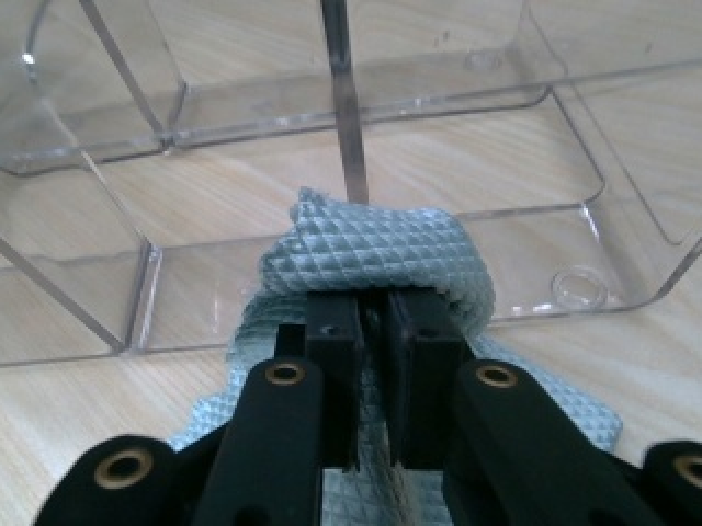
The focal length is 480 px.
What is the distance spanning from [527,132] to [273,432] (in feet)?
0.568

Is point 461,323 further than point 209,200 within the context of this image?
No

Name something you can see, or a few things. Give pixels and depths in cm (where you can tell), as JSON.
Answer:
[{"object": "clear acrylic organizer", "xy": [180, 108]}, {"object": "pale blue cloth", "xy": [387, 257], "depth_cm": 9.3}]

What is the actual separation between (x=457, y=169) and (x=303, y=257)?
11.0cm

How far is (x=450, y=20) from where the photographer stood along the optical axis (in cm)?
24.9

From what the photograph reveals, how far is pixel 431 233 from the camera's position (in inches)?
3.88

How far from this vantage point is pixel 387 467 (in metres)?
0.086

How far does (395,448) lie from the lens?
8.1 centimetres

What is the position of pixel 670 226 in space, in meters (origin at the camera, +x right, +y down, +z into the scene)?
(0.103, -0.012, 0.161)

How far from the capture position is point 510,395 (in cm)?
6.6

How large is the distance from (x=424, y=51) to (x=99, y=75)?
0.176 meters

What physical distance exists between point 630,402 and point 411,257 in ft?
0.263

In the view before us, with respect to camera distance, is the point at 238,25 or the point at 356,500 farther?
the point at 238,25

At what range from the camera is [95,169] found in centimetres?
20.6

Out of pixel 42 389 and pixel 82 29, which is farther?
pixel 82 29

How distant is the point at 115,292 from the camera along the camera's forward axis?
0.165 metres

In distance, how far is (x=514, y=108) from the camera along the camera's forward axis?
203mm

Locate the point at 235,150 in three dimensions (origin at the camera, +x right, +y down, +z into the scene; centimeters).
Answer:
(-5.0, -4.9, 20.5)
